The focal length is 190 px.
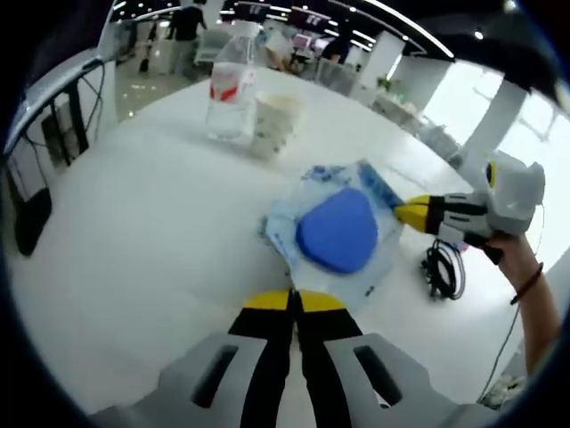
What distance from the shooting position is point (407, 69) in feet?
11.97

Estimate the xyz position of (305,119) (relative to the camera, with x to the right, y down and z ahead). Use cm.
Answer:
(2.8, -20.1, 39.6)

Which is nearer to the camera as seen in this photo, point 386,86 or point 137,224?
point 137,224

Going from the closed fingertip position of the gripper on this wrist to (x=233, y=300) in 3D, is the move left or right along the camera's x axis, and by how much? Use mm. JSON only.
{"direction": "left", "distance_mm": 44}

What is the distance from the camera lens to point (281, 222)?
0.596ft

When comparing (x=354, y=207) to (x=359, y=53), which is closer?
(x=354, y=207)

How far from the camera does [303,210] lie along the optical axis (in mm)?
194

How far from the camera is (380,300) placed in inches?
6.69

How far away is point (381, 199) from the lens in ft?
0.73

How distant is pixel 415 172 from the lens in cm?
45.1

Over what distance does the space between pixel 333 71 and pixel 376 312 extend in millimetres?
1999

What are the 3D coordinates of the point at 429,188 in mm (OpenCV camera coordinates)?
(385, -56, 427)

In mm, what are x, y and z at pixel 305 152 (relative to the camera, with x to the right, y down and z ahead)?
(22, -93, 302)

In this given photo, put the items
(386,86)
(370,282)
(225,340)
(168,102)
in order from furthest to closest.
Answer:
(386,86), (168,102), (370,282), (225,340)

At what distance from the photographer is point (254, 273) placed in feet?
0.50

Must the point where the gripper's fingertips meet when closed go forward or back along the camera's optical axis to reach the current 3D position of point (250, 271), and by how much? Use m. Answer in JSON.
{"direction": "forward", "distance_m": 0.028}

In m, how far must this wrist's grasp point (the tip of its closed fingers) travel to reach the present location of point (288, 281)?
0.04

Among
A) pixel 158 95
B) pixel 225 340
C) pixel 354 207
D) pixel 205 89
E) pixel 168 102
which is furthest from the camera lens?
pixel 158 95

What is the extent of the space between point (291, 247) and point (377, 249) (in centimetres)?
9.9

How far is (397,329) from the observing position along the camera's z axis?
0.493ft

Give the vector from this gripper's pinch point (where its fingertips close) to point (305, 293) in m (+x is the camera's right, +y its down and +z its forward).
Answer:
(0.010, -0.003, -0.027)

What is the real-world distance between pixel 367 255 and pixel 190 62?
3.32 metres

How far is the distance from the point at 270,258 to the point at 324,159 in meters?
0.20

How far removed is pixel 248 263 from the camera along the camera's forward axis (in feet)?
0.51

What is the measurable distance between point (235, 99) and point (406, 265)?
313 millimetres

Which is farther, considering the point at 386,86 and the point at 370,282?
the point at 386,86

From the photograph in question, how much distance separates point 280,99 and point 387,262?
9.88 inches
